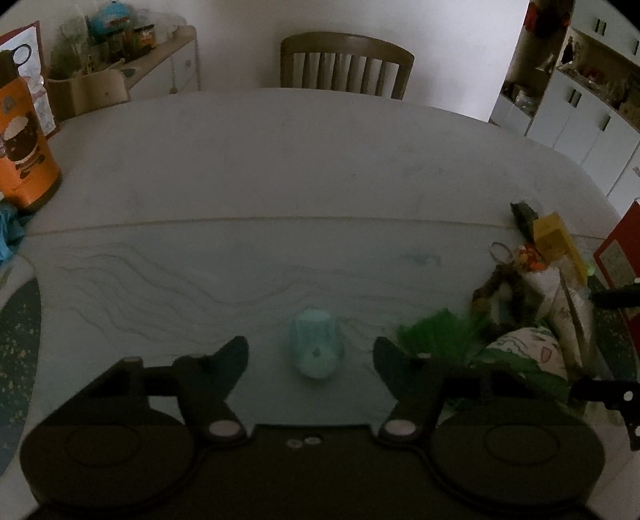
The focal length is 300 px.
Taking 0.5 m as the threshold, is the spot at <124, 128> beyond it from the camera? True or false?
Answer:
False
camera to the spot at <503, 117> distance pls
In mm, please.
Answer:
2118 mm
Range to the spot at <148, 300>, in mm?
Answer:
176 mm
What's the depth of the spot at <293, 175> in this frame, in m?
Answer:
0.264 m
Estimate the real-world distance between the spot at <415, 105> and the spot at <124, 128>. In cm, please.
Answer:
44.5 cm
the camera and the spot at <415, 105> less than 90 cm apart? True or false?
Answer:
True
